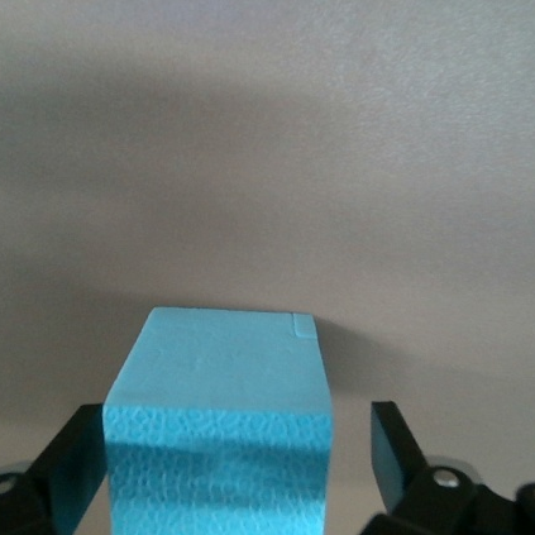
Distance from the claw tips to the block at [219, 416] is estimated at 1.8 in.
